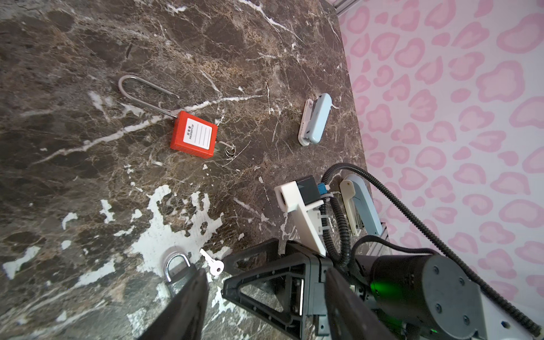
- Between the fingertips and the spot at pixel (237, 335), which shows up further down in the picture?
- The spot at pixel (237, 335).
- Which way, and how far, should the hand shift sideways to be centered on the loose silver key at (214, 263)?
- 6.0 centimeters left.
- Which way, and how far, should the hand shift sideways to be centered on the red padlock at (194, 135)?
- 7.7 centimeters left.
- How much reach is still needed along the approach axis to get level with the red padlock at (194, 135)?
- 15.1 centimeters.
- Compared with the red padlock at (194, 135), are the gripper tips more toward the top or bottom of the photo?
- Bottom.
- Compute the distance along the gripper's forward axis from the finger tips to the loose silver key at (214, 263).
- 10.2 centimeters.
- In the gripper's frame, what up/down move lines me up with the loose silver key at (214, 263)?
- 11.5 centimeters down.
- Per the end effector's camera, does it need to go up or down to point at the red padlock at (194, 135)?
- Up.
